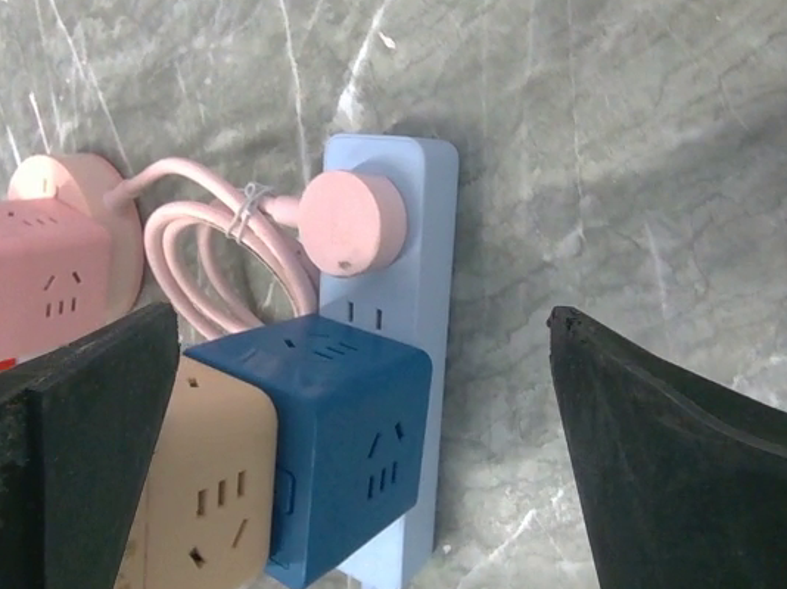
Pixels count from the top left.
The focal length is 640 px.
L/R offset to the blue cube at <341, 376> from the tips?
Left: 8 mm.
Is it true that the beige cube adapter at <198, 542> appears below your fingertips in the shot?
Yes.
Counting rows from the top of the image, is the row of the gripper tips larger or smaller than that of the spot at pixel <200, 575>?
Smaller.
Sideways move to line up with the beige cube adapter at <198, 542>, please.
Left: 41 mm.
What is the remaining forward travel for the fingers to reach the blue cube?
10 mm.
